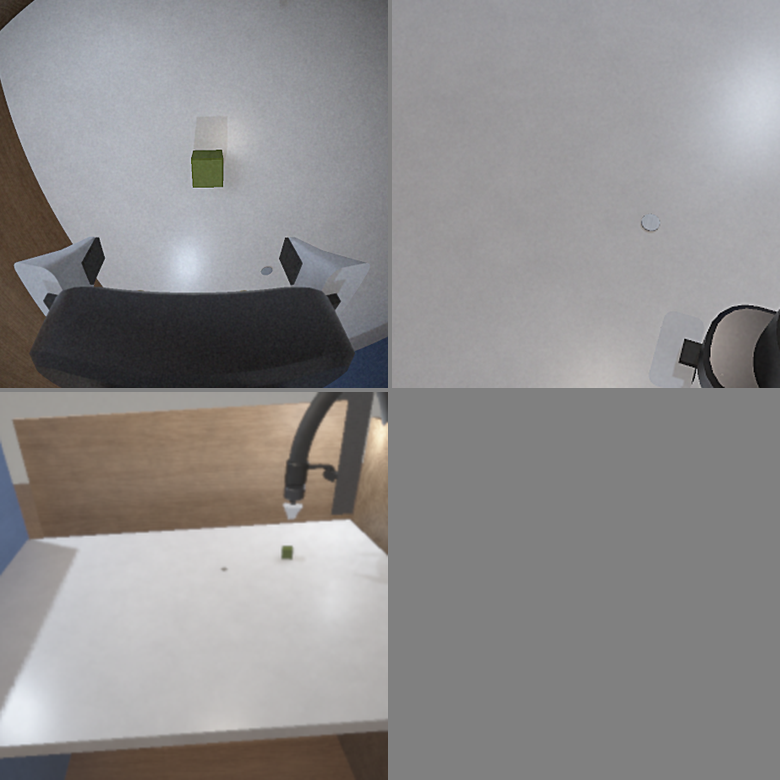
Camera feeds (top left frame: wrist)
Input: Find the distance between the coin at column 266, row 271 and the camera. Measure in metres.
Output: 0.326 m
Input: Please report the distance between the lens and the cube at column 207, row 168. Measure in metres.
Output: 0.221 m
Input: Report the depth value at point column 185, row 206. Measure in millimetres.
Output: 281 mm
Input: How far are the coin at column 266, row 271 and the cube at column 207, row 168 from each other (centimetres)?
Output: 20.9 cm
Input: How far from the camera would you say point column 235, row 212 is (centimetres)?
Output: 28.1 cm
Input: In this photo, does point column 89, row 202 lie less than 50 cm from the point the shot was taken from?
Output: yes
